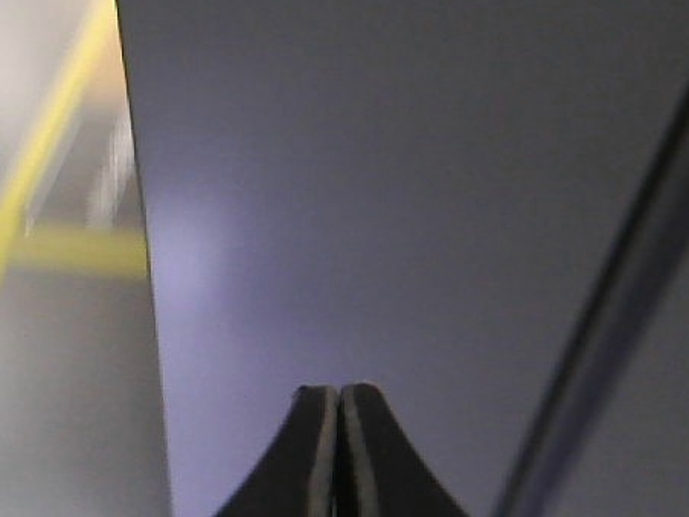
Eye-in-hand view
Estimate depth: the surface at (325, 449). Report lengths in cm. ~9.5cm
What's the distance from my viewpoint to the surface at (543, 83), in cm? ~49.2cm
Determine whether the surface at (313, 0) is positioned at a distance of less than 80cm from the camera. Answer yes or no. yes
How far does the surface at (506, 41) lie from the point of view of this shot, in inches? ~18.6in
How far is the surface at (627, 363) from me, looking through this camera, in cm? ~67.7cm
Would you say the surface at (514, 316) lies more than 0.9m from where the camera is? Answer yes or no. no
